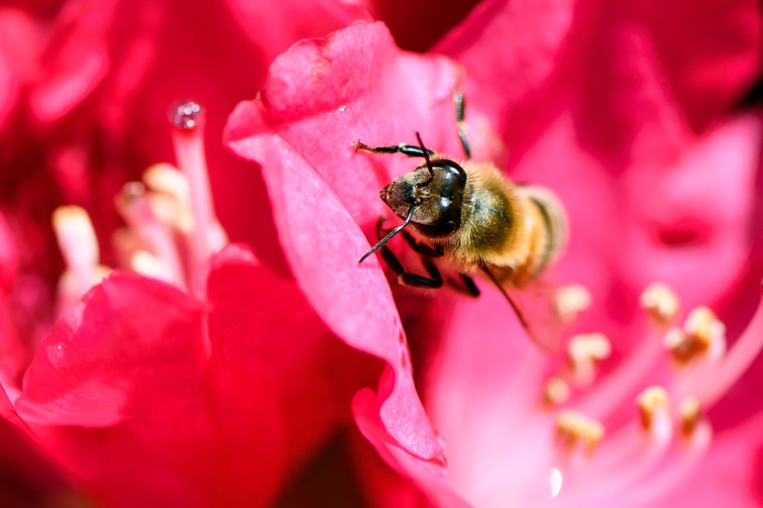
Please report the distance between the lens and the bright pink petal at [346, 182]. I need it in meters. 0.062 meters
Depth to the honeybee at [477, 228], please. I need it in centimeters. 6.7 centimeters
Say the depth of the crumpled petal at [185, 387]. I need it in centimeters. 6.3 centimeters
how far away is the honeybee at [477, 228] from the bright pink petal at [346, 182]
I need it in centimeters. 0.8 centimeters
